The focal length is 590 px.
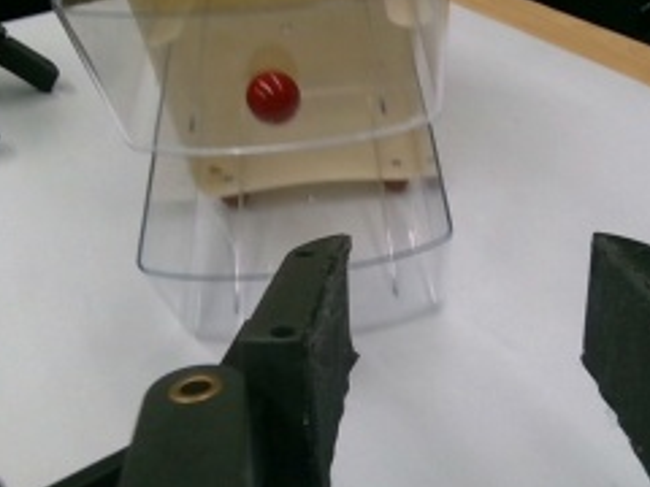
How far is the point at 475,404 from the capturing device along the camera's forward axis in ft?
0.77

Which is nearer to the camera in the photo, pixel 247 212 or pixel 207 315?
pixel 207 315

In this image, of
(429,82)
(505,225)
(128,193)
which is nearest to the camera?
(429,82)

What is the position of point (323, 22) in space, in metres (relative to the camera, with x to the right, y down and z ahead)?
(0.000, -0.095, 0.254)

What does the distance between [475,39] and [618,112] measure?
0.15 meters

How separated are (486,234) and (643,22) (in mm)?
1760

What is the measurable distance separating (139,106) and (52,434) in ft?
0.46

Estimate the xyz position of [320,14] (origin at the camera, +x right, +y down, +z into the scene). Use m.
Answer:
(-0.001, -0.097, 0.252)

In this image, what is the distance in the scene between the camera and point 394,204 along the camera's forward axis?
334 mm

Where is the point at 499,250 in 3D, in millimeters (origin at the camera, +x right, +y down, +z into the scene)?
(91, 4, 298)

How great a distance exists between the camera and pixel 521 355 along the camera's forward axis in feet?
0.82

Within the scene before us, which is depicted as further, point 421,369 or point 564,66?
point 564,66

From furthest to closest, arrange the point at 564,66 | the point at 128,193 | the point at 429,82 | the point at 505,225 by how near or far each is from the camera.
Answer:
the point at 564,66
the point at 128,193
the point at 505,225
the point at 429,82

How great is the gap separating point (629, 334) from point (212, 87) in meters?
0.23

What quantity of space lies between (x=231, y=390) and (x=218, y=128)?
0.23 m

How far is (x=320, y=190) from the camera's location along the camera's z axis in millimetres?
351

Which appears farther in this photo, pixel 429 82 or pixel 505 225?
pixel 505 225

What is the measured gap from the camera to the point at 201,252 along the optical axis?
12.79 inches

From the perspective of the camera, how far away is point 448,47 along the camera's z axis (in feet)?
1.55

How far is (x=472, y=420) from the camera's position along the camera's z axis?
231 mm

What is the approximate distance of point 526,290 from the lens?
0.907ft

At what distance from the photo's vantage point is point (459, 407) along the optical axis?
0.775ft

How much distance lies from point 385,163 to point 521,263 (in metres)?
0.10
